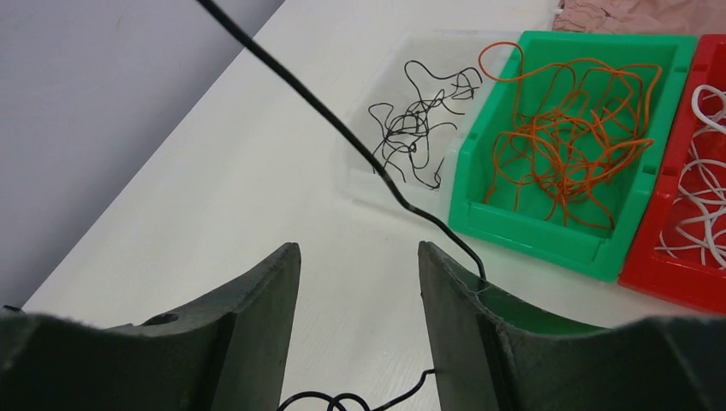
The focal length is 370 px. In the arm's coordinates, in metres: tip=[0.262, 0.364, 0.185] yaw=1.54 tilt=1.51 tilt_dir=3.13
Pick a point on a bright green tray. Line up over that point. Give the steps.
Bright green tray: pixel (588, 248)
Spot straight below the gripper: (438, 351)
Error right in the picture ≈ 0.114 m
Error up in the picture ≈ 0.047 m
Picture right, in the arm's axes = (cos(yaw), sin(yaw)) = (cos(1.54), sin(1.54)) = (0.031, 1.000)
Picture up, in the arm's axes = (-sin(yaw), cos(yaw)) = (-1.000, 0.031)
Move = error right * picture right + error up * picture up = 0.114 * (0.031, 1.000) + 0.047 * (-1.000, 0.031) = (-0.043, 0.115) m
Target = tip + move = (0.262, 0.364) + (-0.043, 0.115) = (0.219, 0.479) m
Distance to move = sqrt((-0.043)^2 + 0.115^2) = 0.123 m
Lined up to begin with (within 0.02 m)? 0.123 >= 0.02, so no
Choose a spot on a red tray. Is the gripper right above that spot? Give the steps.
Red tray: pixel (684, 282)
Spot straight below the gripper: (438, 351)
Error right in the picture ≈ 0.157 m
Error up in the picture ≈ 0.018 m
Picture right, in the arm's axes = (cos(yaw), sin(yaw)) = (cos(1.54), sin(1.54)) = (0.031, 1.000)
Picture up, in the arm's axes = (-sin(yaw), cos(yaw)) = (-1.000, 0.031)
Move = error right * picture right + error up * picture up = 0.157 * (0.031, 1.000) + 0.018 * (-1.000, 0.031) = (-0.013, 0.158) m
Target = tip + move = (0.262, 0.364) + (-0.013, 0.158) = (0.249, 0.522) m
Distance to move = sqrt((-0.013)^2 + 0.158^2) = 0.159 m
Lined up (within 0.02 m)? 0.159 >= 0.02, so no
